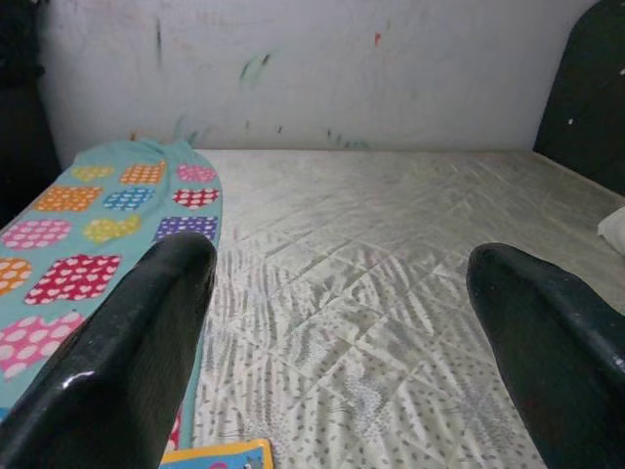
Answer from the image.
### I want to know how far the point at column 503, row 213 is from the camera.
about 106 centimetres

### What's the z-distance of the point at column 23, row 266 from the camera?
about 73 centimetres

### Of the point at column 300, row 259 and the point at column 513, row 366, which is a longer way from the camera?
the point at column 300, row 259

